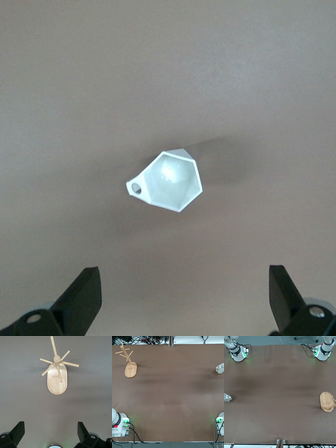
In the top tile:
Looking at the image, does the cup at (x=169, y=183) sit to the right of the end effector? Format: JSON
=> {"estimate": false}
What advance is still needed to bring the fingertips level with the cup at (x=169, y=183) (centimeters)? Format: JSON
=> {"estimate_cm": 31.8}
